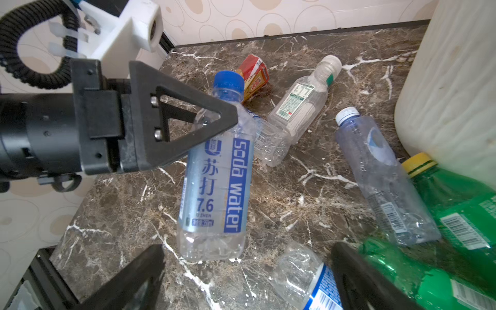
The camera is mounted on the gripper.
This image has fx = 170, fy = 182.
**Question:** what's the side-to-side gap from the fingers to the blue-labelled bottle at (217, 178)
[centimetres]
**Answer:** left by 2.3 cm

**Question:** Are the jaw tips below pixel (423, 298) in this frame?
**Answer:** no

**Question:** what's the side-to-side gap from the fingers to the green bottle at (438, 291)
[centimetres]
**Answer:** right by 17.8 cm

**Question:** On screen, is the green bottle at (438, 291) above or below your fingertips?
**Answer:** below

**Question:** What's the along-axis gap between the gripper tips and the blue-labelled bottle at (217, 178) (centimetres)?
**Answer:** ~6.0 cm

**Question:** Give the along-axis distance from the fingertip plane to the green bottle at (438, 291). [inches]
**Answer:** ~1.0 in

